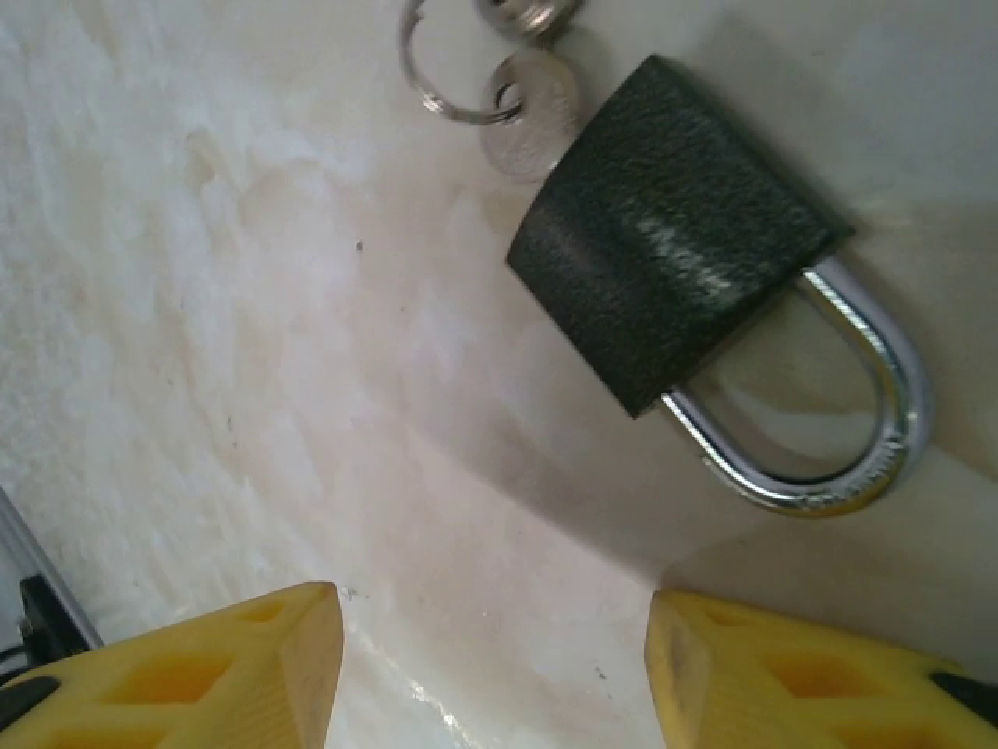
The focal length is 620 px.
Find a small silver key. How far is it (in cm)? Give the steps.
Pixel: (524, 147)
Opposite edges: (530, 50), (530, 181)
Size in the image = 181 - 50 = 131 px
Actual size ≈ 1.8 cm
Depth = focal length * actual size / size in the image = 620 * 1.8 / 131 = 8.5 cm
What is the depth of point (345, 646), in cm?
15.6
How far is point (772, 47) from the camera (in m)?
0.07
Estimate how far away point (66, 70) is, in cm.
19.1
